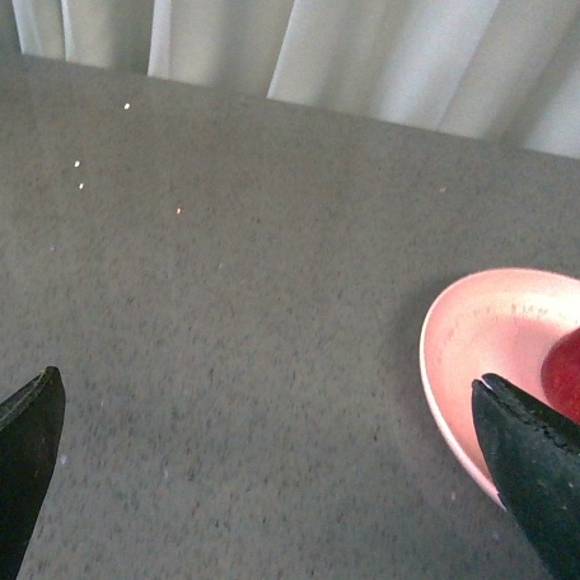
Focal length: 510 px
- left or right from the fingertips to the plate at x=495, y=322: right
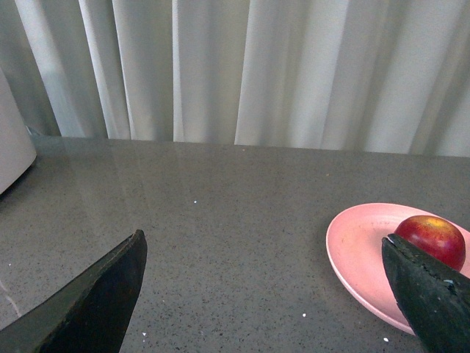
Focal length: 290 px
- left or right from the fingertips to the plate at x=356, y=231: right
